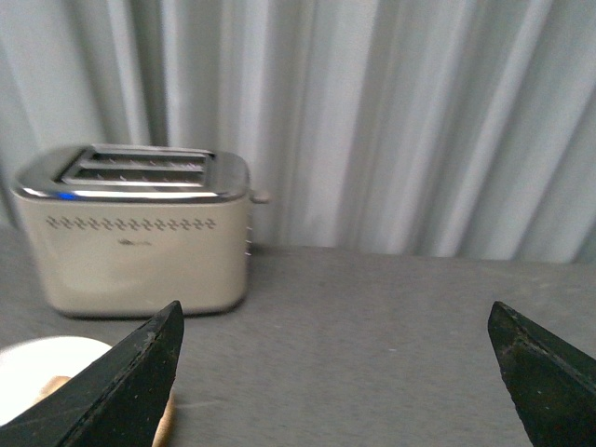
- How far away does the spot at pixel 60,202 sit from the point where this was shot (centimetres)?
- 37.5 cm.
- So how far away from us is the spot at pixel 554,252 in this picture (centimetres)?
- 72.5 cm.
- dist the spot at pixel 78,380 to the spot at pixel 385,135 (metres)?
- 0.611 m.
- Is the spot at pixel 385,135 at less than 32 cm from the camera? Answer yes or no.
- No.
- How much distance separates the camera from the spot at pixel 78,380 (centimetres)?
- 6.9 cm.
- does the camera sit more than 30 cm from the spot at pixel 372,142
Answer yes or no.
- Yes.
